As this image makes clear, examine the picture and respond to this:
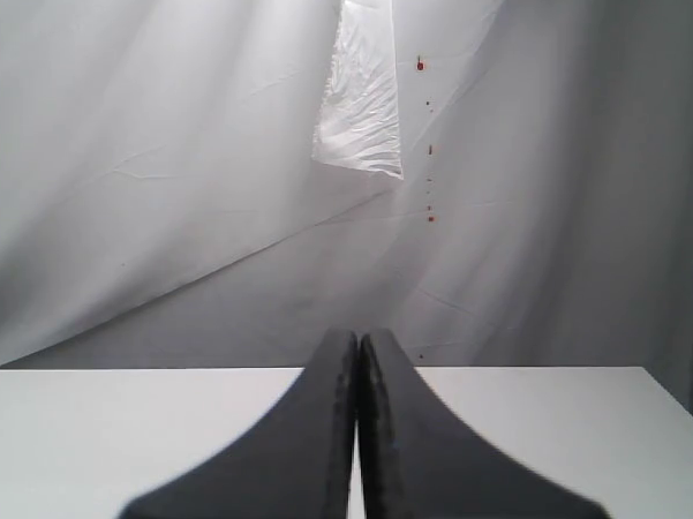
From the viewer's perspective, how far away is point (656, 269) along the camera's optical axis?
39.33 inches

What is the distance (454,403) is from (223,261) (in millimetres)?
497

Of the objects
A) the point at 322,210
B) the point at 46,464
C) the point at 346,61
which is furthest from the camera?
the point at 322,210

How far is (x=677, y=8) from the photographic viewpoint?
89.6 centimetres

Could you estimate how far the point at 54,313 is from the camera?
0.976 m

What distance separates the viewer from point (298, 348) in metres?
1.018

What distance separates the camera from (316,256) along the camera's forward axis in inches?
38.65

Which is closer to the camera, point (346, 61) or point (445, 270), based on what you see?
point (346, 61)

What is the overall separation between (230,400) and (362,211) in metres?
0.431

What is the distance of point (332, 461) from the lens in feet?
0.223

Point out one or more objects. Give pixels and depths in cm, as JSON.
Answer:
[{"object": "backdrop", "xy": [156, 159], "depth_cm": 92.5}]

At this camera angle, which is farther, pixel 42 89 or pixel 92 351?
pixel 92 351

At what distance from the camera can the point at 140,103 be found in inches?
35.45

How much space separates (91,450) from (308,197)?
1.712ft

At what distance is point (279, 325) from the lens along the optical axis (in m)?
1.006

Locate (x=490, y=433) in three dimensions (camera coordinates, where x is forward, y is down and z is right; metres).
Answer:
(0.580, 0.174, 0.145)

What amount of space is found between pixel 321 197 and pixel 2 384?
0.518m

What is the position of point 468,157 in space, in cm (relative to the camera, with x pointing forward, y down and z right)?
(95.6, -17.3, 20.7)
